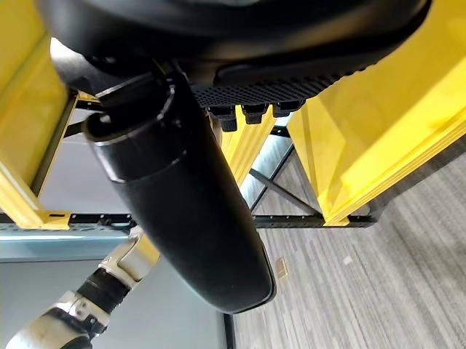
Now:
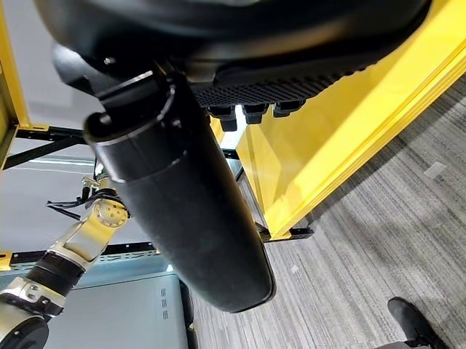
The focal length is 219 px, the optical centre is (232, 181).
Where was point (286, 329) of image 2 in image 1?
[333, 322]
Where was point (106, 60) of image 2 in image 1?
on the gripper
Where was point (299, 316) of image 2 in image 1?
[350, 311]
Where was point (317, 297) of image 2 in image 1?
[374, 293]
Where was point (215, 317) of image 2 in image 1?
hidden
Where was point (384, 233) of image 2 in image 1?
out of view
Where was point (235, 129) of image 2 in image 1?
on the gripper
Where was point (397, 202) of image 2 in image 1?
out of view
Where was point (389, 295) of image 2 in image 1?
out of view
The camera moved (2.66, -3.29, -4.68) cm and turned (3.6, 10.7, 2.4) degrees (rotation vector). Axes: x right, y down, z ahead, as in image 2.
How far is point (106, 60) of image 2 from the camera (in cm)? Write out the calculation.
Match in image 1: it moves with the camera, so can't triangulate
Depth ≈ 5.0 cm
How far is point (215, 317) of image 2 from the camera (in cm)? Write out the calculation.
Match in image 1: hidden, so can't triangulate
Depth ≈ 161.6 cm
